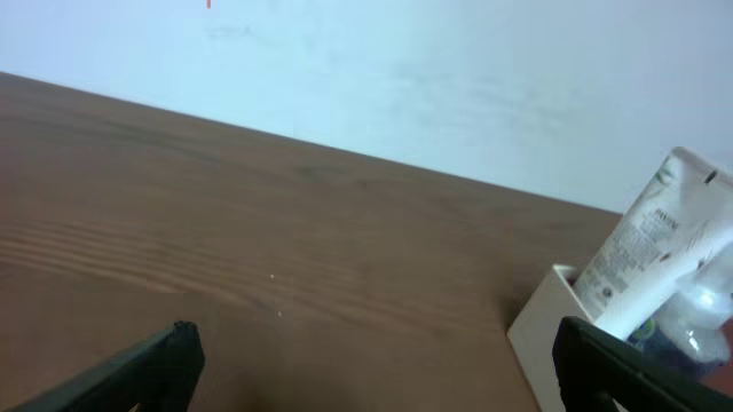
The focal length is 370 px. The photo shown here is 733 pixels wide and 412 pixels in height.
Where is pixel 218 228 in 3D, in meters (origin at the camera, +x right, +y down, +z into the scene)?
(-0.150, 0.021, 0.367)

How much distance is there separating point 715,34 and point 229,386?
2.422 feet

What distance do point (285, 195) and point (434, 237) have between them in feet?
0.61

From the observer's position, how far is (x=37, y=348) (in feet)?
0.76

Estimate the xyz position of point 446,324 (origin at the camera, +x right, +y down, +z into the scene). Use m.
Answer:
(0.069, 0.106, 0.336)

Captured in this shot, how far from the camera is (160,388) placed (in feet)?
0.26

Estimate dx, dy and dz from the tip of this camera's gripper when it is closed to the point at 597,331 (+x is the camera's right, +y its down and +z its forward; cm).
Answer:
(5.1, -0.6, -1.4)

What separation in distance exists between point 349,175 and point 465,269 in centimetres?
20.6

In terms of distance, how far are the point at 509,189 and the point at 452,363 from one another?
391mm

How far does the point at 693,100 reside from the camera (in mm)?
574

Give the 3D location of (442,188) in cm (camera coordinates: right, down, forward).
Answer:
(11.0, -2.9, 56.3)

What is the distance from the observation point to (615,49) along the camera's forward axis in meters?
0.53

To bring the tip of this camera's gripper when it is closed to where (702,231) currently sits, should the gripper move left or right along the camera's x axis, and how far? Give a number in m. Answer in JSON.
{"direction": "right", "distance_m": 0.204}

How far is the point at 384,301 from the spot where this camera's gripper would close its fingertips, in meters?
0.25

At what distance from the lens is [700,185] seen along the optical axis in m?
0.23

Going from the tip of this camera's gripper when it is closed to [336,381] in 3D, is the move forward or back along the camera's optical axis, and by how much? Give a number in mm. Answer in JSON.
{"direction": "forward", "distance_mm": 169}

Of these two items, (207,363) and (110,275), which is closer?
(207,363)

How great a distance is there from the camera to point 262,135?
559mm

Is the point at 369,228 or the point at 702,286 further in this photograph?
the point at 369,228

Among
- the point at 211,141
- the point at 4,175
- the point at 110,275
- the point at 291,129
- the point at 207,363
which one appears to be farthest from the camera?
the point at 291,129

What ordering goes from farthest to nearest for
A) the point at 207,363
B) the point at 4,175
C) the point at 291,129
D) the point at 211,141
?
the point at 291,129
the point at 211,141
the point at 4,175
the point at 207,363

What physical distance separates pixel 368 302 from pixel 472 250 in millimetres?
170

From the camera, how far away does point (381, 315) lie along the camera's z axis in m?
0.33

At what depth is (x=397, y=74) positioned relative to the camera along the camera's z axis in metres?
0.55

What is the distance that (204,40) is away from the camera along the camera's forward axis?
521 millimetres

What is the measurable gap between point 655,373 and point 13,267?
379 millimetres

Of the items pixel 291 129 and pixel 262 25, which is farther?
pixel 291 129
